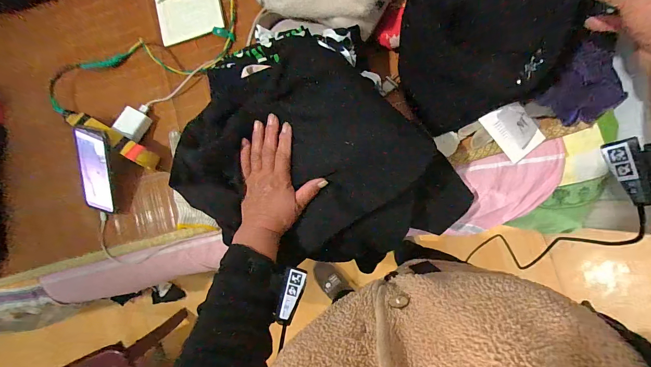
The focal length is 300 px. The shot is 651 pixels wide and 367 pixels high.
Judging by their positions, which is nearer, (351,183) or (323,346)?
(323,346)

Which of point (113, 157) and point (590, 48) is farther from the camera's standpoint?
point (113, 157)

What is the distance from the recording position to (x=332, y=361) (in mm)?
235

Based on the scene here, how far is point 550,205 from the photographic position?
565 mm

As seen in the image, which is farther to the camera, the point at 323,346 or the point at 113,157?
the point at 113,157

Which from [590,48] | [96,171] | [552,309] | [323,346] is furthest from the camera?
[96,171]

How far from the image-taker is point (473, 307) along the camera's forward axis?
0.214m

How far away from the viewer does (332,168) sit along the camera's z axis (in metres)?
0.464

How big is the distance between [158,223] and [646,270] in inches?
34.19

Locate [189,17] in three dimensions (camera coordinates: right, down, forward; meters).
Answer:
(-0.275, -0.335, 0.605)

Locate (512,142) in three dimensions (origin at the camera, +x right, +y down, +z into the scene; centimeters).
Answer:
(31.6, -7.0, 50.6)

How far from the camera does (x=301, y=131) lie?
43.6 cm

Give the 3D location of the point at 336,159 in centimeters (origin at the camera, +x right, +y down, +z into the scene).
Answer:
(1.7, -3.7, 46.7)

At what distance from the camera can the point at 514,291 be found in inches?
8.87

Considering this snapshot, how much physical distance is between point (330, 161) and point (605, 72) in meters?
0.433

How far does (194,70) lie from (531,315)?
2.133 ft

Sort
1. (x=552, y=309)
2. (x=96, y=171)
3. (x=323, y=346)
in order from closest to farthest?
(x=552, y=309)
(x=323, y=346)
(x=96, y=171)

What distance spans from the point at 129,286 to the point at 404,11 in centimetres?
106.0

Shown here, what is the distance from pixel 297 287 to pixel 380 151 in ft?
0.822

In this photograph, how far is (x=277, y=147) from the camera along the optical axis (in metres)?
0.436

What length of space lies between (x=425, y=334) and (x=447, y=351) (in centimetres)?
2.3

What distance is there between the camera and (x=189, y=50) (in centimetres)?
60.7

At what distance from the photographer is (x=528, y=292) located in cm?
22.5
